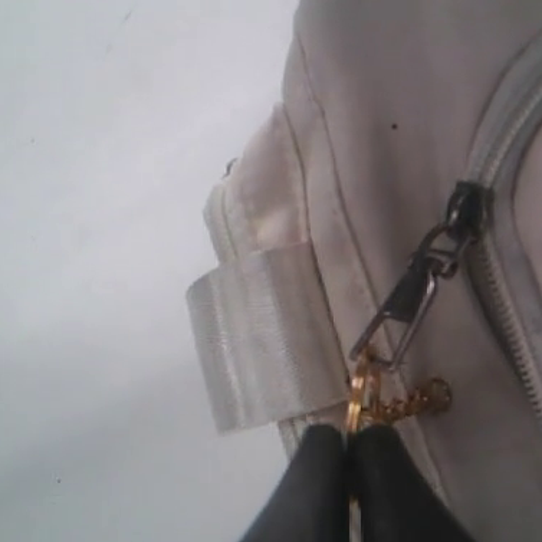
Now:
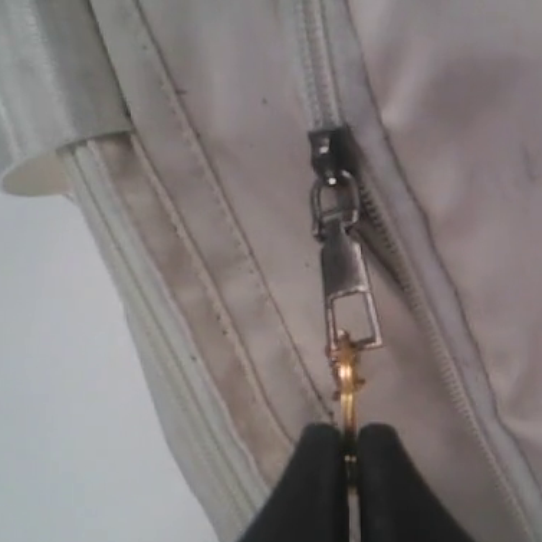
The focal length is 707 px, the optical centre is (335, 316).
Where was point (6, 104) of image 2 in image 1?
[238, 373]
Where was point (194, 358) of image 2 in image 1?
out of view
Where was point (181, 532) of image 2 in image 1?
out of view
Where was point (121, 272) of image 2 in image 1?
out of view
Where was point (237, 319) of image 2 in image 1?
out of view
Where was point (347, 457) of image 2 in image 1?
on the gripper
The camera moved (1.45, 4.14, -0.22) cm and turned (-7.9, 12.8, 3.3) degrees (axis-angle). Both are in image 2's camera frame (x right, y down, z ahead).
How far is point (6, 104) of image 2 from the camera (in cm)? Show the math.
Same point in image 1: (238, 373)
Lens distortion: small
With the camera's turn undone = (238, 373) rotated by (7.9, -12.8, -3.3) degrees = (70, 286)
Disparity in y = 286 - 104 = 182 px
Pixels from centre = 286 - 316 = -30 px
Depth = (focal length * move down - pixels from centre * move ahead) / disparity = (707 * 4.14 - (-30) * (-0.22)) / 182 = (2926.98 - 6.6) / 182 = 2920.38 / 182 = 16.0 cm
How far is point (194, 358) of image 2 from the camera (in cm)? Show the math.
Same point in image 1: out of view, so can't triangulate
Depth by eye ≈ 17.0 cm
